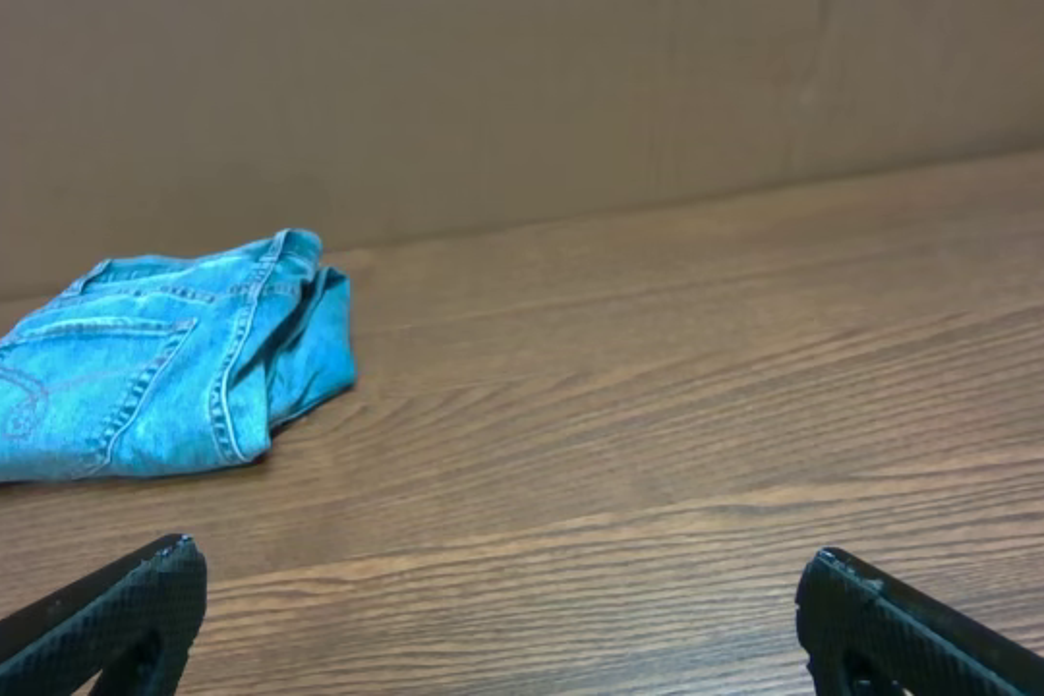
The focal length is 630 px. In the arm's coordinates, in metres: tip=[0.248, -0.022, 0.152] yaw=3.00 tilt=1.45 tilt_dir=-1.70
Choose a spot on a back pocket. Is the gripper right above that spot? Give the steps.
Back pocket: pixel (33, 418)
Going straight down, the gripper lands: below the picture
Error right in the picture ≈ -0.285 m
Error up in the picture ≈ 0.216 m
Picture right, in the arm's axes = (cos(yaw), sin(yaw)) = (cos(3.00), sin(3.00)) = (-0.990, 0.141)
Picture up, in the arm's axes = (-sin(yaw), cos(yaw)) = (-0.141, -0.990)
Move = error right × picture right + error up × picture up = -0.285 × (-0.990, 0.141) + 0.216 × (-0.141, -0.990) = (0.252, -0.254) m
Goal = tip + move = (0.248, -0.022) + (0.252, -0.254) = (0.500, -0.276) m
Distance to move = √(0.252² + (-0.254)²) = 0.358 m
Lined up (within 0.02 m)? 0.358 ≥ 0.02, so no
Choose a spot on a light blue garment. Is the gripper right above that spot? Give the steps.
Light blue garment: pixel (184, 350)
Going straight down, the gripper lands: below the picture
Error right in the picture ≈ -0.216 m
Error up in the picture ≈ 0.269 m
Picture right, in the arm's axes = (cos(yaw), sin(yaw)) = (cos(3.00), sin(3.00)) = (-0.990, 0.141)
Picture up, in the arm's axes = (-sin(yaw), cos(yaw)) = (-0.141, -0.990)
Move = error right × picture right + error up × picture up = -0.216 × (-0.990, 0.141) + 0.269 × (-0.141, -0.990) = (0.176, -0.297) m
Goal = tip + move = (0.248, -0.022) + (0.176, -0.297) = (0.424, -0.319) m
Distance to move = √(0.176² + (-0.297)²) = 0.345 m
Lined up (within 0.02 m)? 0.345 ≥ 0.02, so no
